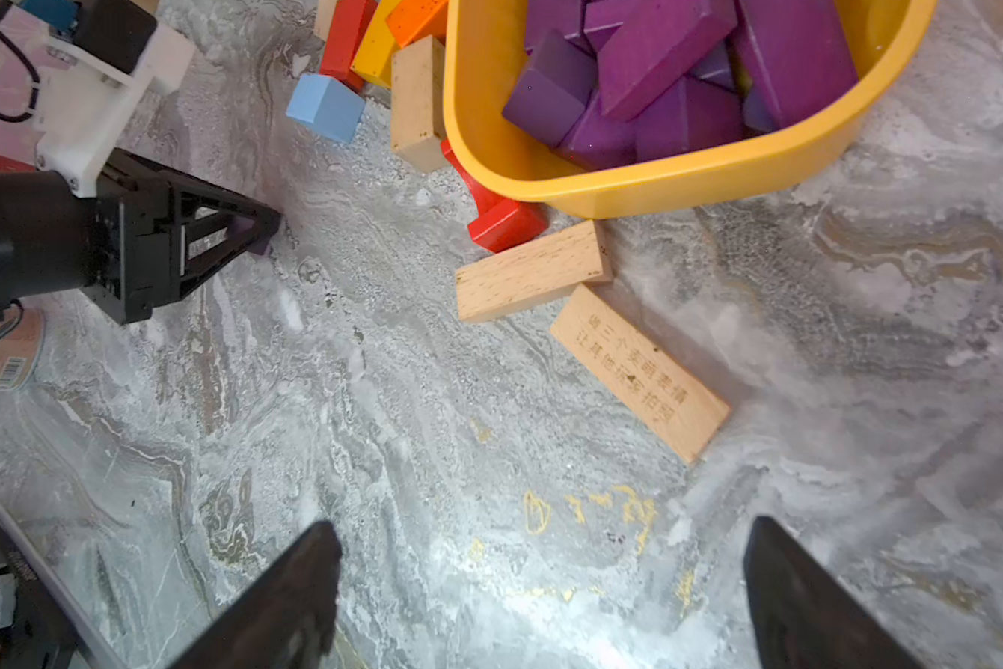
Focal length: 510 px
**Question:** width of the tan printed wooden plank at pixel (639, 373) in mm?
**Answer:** Maybe 25 mm.

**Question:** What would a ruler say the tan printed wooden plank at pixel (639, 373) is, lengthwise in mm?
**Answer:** Roughly 74 mm.

